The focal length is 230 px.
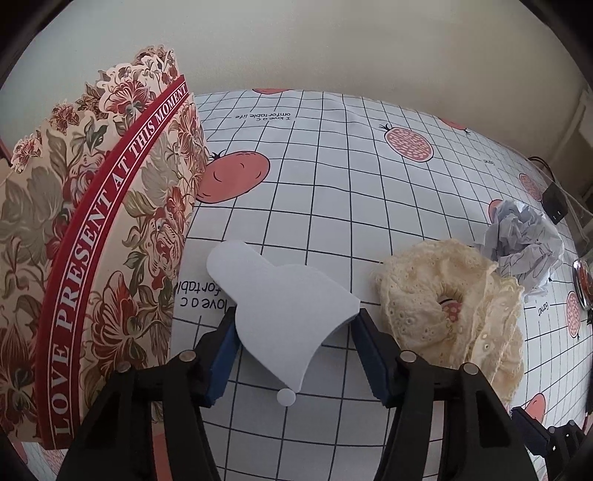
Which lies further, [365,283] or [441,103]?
[441,103]

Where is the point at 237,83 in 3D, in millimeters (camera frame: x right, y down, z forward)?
(-104, -310, 316)

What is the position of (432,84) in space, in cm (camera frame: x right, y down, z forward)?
(23.9, -29.6, 25.9)

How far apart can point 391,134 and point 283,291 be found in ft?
0.745

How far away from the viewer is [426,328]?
103mm

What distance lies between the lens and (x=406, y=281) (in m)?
0.124

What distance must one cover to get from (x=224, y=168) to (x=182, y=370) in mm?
171

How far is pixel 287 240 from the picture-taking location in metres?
0.152

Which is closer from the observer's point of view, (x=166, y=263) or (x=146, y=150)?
(x=146, y=150)

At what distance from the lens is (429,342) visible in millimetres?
101

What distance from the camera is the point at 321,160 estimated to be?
7.57 inches

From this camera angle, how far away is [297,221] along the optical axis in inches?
6.25

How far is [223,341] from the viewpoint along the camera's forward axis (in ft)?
0.284

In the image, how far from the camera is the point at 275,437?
9.4 cm

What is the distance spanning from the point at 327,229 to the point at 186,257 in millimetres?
100

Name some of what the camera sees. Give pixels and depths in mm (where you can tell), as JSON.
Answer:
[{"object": "floral paper box", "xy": [93, 259]}, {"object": "cream lace scrunchie", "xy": [452, 296]}, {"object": "small pale round disc", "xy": [285, 397], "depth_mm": 102}, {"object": "bench", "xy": [371, 192], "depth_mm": 173}]

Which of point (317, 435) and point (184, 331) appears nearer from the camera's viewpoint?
point (317, 435)
